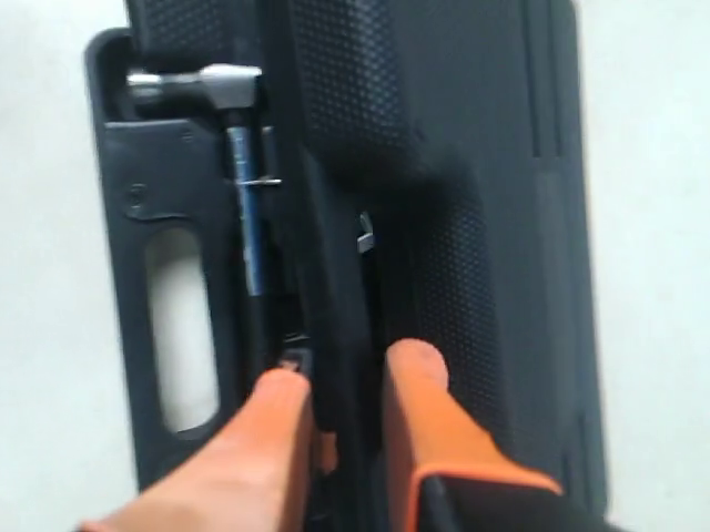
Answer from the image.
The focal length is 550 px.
From the camera, the surface at (21,174) is more distant than the surface at (459,450) by 16.8 cm.
The extra depth of the surface at (295,355) over the surface at (419,473) is 3.8 cm.
Of the surface at (628,215) and the surface at (23,106), the more distant from the viewpoint is the surface at (628,215).
Going straight from the surface at (21,174) to the surface at (23,106) covers 3.0 cm.
The distance between the lens and the surface at (437,477) is 7.1 cm.
